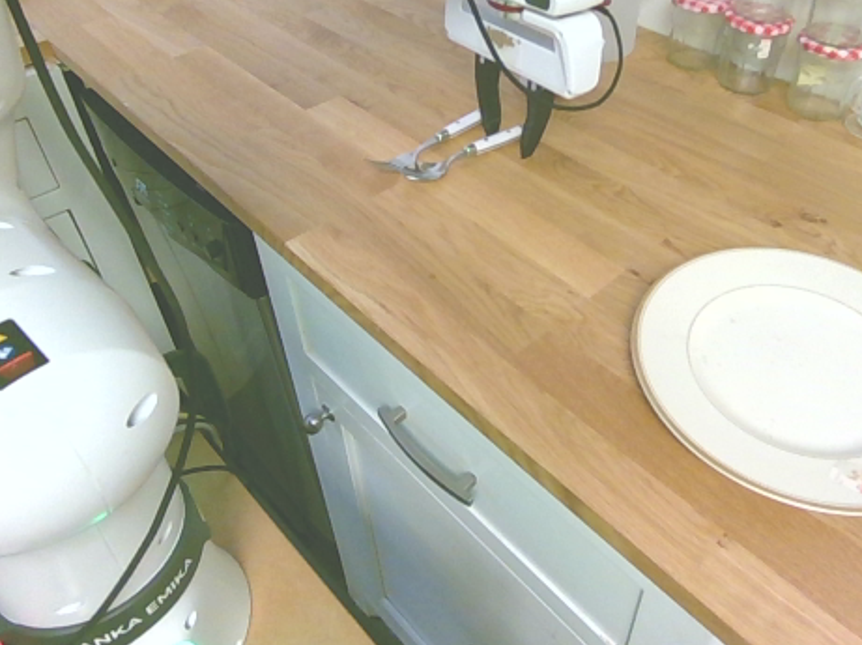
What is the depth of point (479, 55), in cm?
78.1
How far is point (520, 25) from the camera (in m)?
0.707
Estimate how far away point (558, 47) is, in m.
0.674
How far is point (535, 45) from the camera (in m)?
0.698
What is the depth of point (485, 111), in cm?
80.9
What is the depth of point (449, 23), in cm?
78.9
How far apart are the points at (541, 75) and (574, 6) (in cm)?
8.1
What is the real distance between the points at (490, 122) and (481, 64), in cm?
6.9
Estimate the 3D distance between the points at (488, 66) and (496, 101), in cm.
4.7
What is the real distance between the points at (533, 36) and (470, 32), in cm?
9.6
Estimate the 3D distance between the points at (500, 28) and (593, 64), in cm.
10.8
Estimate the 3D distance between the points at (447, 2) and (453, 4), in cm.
1.0
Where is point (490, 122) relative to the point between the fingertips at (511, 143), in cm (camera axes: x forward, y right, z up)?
1.1, -2.3, 2.4
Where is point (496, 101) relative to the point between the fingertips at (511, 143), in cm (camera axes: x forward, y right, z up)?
0.1, -1.7, 4.6
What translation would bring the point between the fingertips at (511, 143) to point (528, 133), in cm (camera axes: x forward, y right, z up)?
-4.6, 1.7, 0.5
